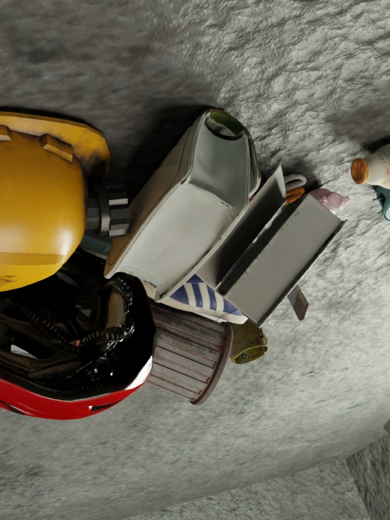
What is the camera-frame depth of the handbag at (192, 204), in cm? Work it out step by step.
Edge pixels: (230, 114), (108, 276)
Actual size across the view: about 23.2 cm
Size in the image = sqrt((230 - 108)^2 + (276 - 114)^2) = 203 px
Focal length: about 660 px
Distance from the camera = focal length * actual size / size in the image = 660 * 23.2 / 203 = 75.4 cm
